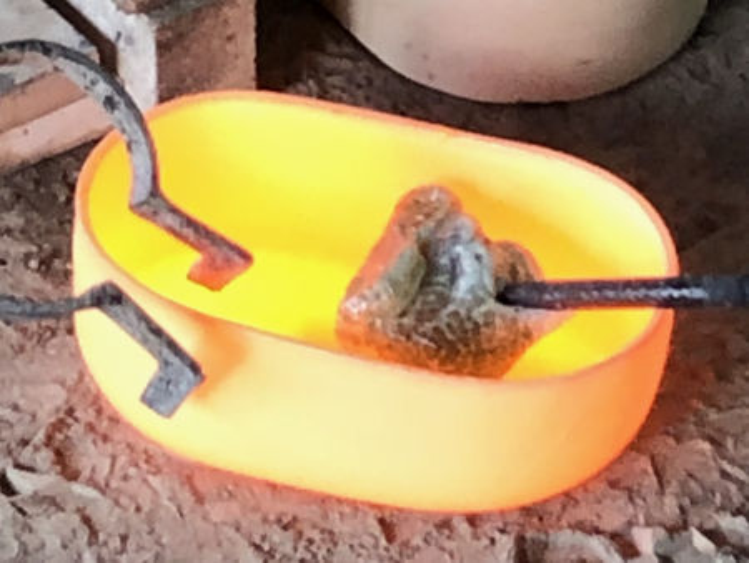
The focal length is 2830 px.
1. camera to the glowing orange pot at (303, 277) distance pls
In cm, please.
165.8 cm.
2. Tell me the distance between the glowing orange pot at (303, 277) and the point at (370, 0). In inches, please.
9.4 in.
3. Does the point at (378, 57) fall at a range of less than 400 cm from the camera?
Yes.
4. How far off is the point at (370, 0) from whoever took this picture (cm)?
181.5 cm.
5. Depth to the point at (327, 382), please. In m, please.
1.462 m.
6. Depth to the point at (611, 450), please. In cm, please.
154.7 cm.
